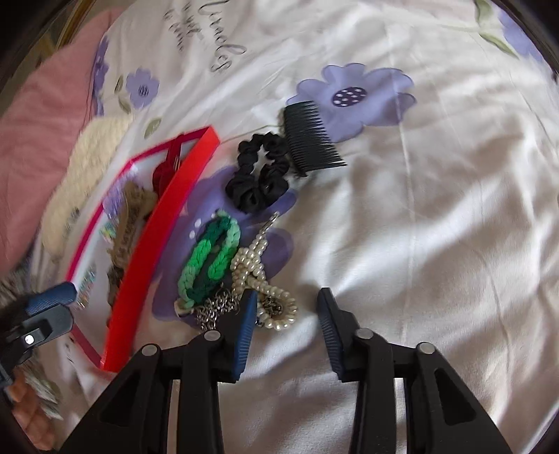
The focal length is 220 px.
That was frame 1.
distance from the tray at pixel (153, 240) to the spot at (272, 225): 10.9 cm
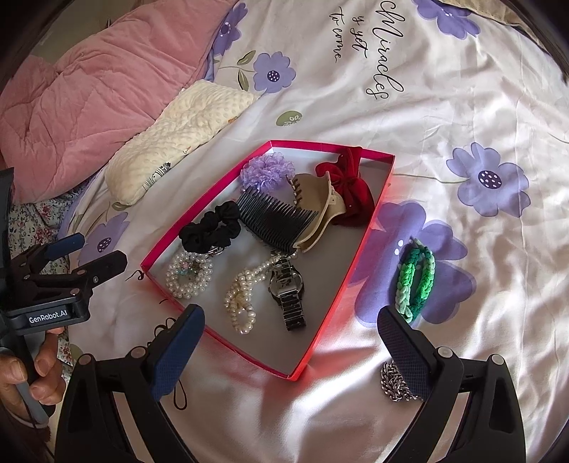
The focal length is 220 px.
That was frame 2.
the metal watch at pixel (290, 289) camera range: 17.8 cm
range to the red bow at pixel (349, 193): 23.5 cm
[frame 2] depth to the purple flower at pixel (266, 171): 27.6 cm
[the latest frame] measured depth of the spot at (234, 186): 30.4 cm
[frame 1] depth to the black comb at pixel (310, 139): 20.3 cm
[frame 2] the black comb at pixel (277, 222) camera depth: 22.0 cm
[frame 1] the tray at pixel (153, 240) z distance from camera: 16.7 cm
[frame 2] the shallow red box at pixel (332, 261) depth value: 20.1 cm
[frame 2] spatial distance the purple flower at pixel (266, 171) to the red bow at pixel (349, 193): 11.1 cm
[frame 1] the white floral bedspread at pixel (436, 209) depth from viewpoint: 11.8 cm
